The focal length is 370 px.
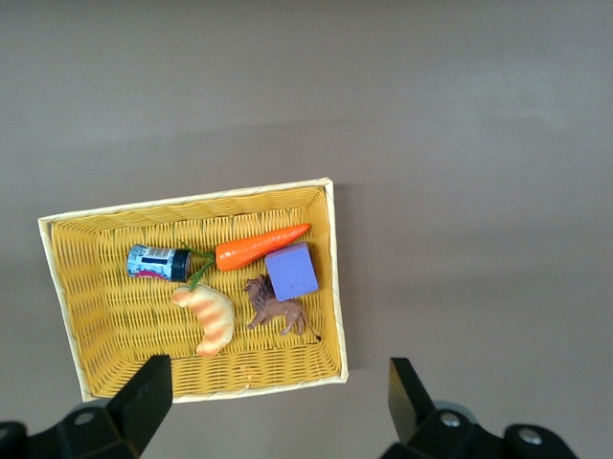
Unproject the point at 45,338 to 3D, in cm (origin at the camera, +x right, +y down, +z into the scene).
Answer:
(-41.3, 17.0, 57.5)

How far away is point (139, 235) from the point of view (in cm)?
54.8

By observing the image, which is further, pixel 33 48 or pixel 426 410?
pixel 33 48

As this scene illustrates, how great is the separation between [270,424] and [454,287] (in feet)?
1.207

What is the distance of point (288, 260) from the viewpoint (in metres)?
0.492

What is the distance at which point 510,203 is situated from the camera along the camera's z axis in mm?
543

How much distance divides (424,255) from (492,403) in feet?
0.902

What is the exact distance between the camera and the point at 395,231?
550 mm

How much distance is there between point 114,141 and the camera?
20.73 inches

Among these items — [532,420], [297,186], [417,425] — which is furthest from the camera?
[532,420]

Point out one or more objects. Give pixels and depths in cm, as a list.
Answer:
- yellow basket (96,372): 53.3 cm

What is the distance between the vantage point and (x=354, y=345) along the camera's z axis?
0.579 metres

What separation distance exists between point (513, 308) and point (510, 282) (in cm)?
4.3

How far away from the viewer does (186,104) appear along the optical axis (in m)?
0.518

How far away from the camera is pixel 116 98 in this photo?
0.517 m

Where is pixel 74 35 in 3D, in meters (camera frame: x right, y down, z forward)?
(-0.321, -0.267, 0.502)

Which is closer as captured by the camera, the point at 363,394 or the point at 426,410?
the point at 426,410

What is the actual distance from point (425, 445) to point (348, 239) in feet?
1.511
